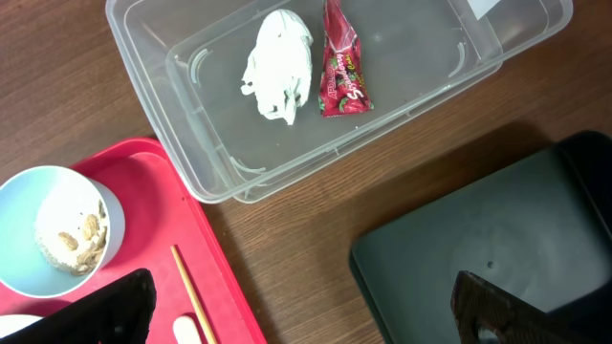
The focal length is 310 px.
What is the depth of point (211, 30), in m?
0.325
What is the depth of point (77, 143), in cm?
33.2
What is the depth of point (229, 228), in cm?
32.4
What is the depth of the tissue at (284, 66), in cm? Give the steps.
True size ≈ 6.3 cm
Opposite edges: (249, 56), (310, 74)
Size in the image = sqrt((310 - 249)^2 + (74 - 56)^2) = 64 px
Depth = focal length * true size / size in the image = 310 * 6.3 / 64 = 30.5 cm
